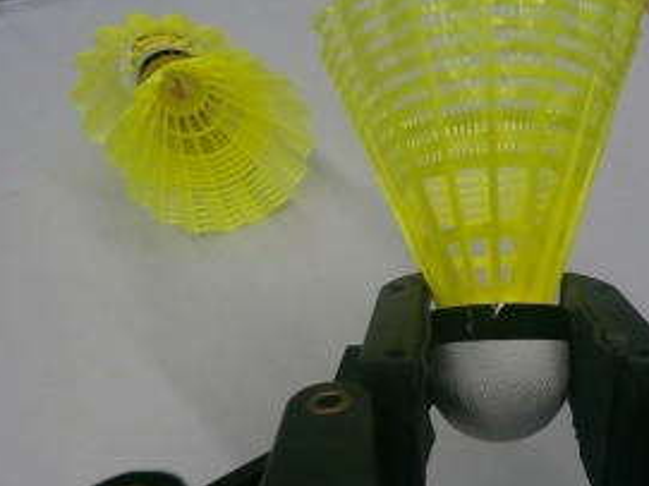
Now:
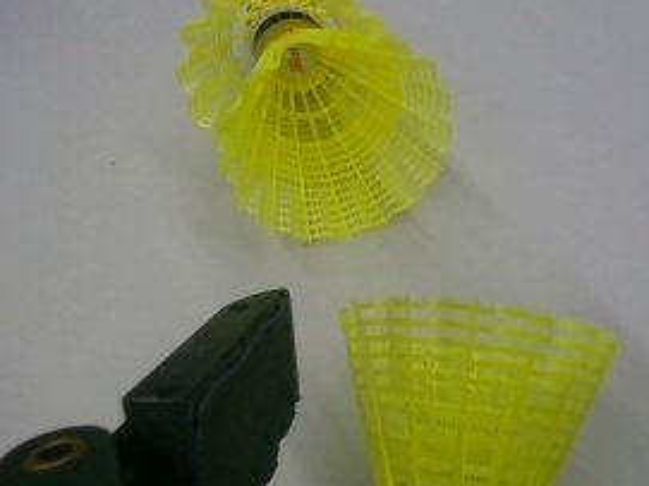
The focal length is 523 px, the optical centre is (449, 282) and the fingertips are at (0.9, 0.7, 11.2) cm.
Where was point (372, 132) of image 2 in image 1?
[249, 145]
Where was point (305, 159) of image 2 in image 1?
[191, 169]
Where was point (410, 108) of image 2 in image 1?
[278, 122]
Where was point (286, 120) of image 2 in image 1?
[172, 138]
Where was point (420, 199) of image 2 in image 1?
[295, 195]
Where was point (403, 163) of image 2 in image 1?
[277, 167]
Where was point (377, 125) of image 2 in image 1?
[252, 139]
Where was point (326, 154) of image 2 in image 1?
[210, 165]
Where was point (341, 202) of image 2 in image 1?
[225, 202]
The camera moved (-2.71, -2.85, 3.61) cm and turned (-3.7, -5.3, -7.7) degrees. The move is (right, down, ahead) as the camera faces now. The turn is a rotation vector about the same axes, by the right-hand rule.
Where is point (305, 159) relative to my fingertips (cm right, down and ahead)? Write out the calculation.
Same point in image 1: (191, 169)
Lens distortion: small
With the camera's turn undone = (191, 169) rotated by (3.7, 5.3, 7.7) degrees = (264, 108)
Disparity in y = 108 - 159 = -51 px
Pixels from centre = 108 - 282 = -174 px
Depth = (focal length * move down - pixels from centre * move ahead) / disparity = (523 * (-2.85) - (-174) * 3.61) / (-51) = (-1490.55 - (-628.14)) / (-51) = -862.41 / (-51) = 16.9 cm
Right of the camera = (x - centre x) * depth / focal length = (305 - 449) * 16.9 / 523 = -4.7 cm
Down from the camera = (y - centre y) * depth / focal length = (159 - 282) * 16.9 / 523 = -4.0 cm
From the fingertips = (right, down, depth) - fingertips = (-4.7, -4.0, 16.9) - (0.9, 0.7, 11.2) = (-5.6, -4.7, 5.7) cm
Would closing now pinch that exact spot? no
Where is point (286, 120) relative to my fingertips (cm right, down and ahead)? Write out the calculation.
Same point in image 1: (172, 138)
Lens distortion: small
With the camera's turn undone = (172, 138) rotated by (3.7, 5.3, 7.7) degrees = (249, 76)
Disparity in y = 76 - 120 = -44 px
Pixels from centre = 76 - 282 = -206 px
Depth = (focal length * move down - pixels from centre * move ahead) / disparity = (523 * (-2.85) - (-206) * 3.61) / (-44) = (-1490.55 - (-743.66)) / (-44) = -746.89 / (-44) = 17.0 cm
Right of the camera = (x - centre x) * depth / focal length = (286 - 449) * 17.0 / 523 = -5.3 cm
Down from the camera = (y - centre y) * depth / focal length = (120 - 282) * 17.0 / 523 = -5.3 cm
From the fingertips = (right, down, depth) - fingertips = (-5.3, -5.3, 17.0) - (0.9, 0.7, 11.2) = (-6.2, -6.0, 5.8) cm
Would closing now pinch that exact spot? no
